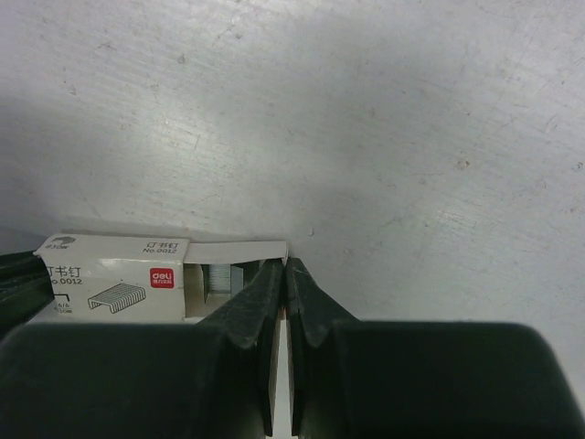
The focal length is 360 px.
The surface at (90, 24) to the surface at (141, 271), how far? Round it.
Answer: About 8 centimetres
Estimate the distance that separates the surface at (278, 37) and the surface at (192, 65). Round it.
Answer: About 3 centimetres
distance camera the surface at (292, 281)
Round it.
Answer: About 11 centimetres
What's the camera's distance to the surface at (289, 49)? Round it.
Answer: About 12 centimetres
If I'm looking through this camera, how far away is the surface at (193, 82)? Round it.
Answer: About 12 centimetres
In terms of depth, which comes first from the camera: the surface at (141, 271) or the surface at (90, 24)?
Answer: The surface at (90, 24)
Say the depth of the surface at (278, 37). Round it.
Answer: About 11 centimetres
How far back from the lens is the surface at (192, 65)? Round it.
Answer: About 12 centimetres
